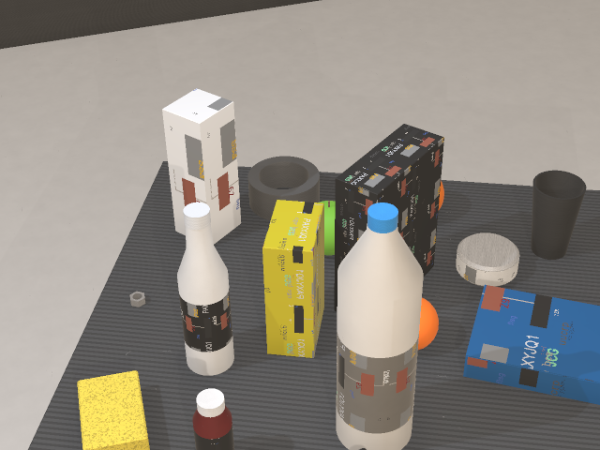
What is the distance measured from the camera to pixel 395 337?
1.02 meters

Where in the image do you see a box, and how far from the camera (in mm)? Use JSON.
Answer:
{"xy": [294, 277], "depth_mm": 1183}

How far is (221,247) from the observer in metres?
1.45

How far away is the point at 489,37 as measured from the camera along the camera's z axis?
399.7cm

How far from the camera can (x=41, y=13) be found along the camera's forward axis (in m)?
3.95

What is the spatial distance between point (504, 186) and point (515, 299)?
0.32 m

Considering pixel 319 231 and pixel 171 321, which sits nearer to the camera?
pixel 319 231

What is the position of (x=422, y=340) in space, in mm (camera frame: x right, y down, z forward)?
(151, 143, 1232)

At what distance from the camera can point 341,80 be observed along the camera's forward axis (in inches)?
146.86

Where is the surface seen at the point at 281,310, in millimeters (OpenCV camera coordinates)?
(-22, 105, 1217)

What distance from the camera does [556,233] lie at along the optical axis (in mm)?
1377

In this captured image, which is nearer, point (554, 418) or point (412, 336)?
point (412, 336)

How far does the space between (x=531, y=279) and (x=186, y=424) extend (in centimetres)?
52.1

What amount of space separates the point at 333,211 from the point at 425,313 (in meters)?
0.23

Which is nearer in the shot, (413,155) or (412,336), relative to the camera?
(412,336)

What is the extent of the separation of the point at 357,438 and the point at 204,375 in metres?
0.23

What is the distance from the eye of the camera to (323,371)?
1.24 meters

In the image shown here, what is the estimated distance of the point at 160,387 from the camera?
122.0 centimetres
